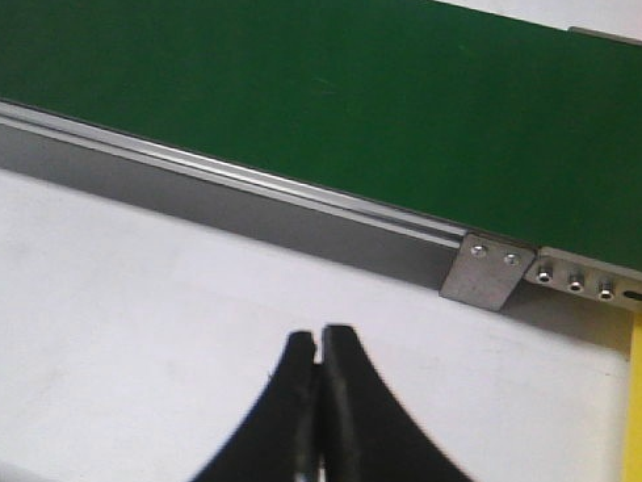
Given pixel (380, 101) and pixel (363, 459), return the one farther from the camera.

Pixel (380, 101)

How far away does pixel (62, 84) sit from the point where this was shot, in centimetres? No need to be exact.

Around 33 cm

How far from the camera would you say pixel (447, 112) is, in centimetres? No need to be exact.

Around 34 cm

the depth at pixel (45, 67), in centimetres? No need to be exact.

Around 34 cm

